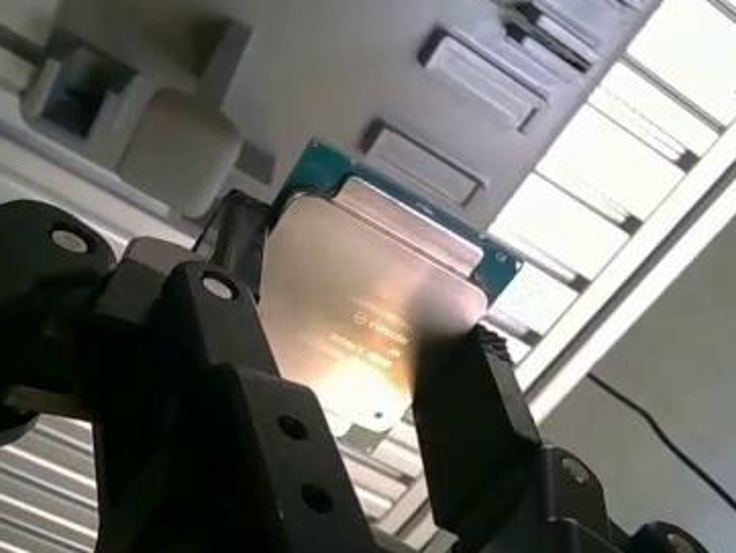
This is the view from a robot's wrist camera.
pixel 321,213 depth	135 millimetres
depth at pixel 516,541	105 millimetres
pixel 337,213 distance to camera	136 millimetres
